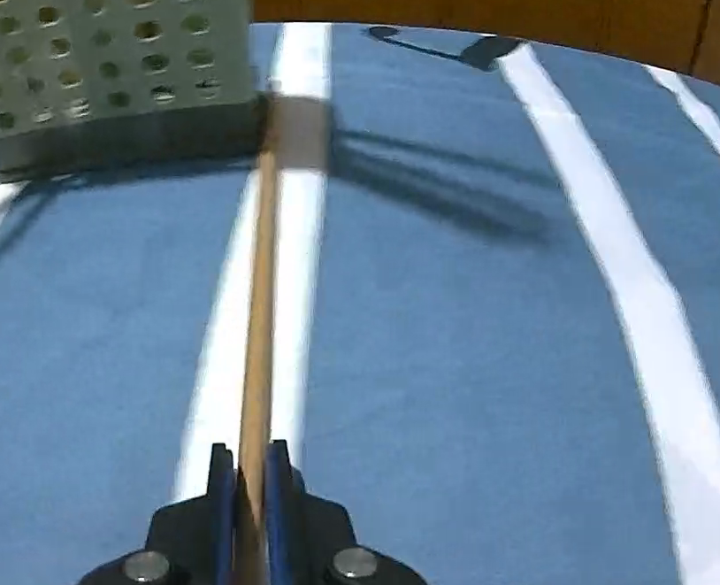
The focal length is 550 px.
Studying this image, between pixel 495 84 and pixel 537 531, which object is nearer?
pixel 537 531

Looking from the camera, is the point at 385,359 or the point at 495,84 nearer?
the point at 385,359

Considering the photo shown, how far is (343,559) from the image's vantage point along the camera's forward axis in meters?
0.08

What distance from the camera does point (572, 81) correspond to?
0.961 ft

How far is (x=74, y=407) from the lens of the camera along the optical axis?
0.13 m

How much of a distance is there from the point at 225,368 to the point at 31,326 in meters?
0.07

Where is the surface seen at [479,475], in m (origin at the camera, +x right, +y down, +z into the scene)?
(0.031, 0.044, 0.128)

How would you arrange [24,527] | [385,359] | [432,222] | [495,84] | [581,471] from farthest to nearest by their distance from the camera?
[495,84]
[432,222]
[385,359]
[581,471]
[24,527]

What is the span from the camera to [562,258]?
185 mm

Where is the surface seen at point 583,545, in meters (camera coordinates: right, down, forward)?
(0.058, 0.060, 0.116)

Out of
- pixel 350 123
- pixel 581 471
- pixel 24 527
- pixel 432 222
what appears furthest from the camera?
pixel 350 123

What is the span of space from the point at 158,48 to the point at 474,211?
131 mm

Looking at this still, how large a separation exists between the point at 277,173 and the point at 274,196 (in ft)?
0.05

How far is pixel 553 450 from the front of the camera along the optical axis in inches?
5.27

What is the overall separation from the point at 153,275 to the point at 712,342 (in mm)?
195

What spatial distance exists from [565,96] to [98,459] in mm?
285

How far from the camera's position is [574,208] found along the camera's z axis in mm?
206

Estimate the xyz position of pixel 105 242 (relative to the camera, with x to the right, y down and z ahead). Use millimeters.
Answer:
(-89, -19, 177)

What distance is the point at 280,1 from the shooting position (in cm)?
121.0

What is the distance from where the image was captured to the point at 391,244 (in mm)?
183

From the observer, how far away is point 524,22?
1.26 metres

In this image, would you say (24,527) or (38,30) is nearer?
(24,527)

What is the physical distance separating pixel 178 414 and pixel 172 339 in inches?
1.02
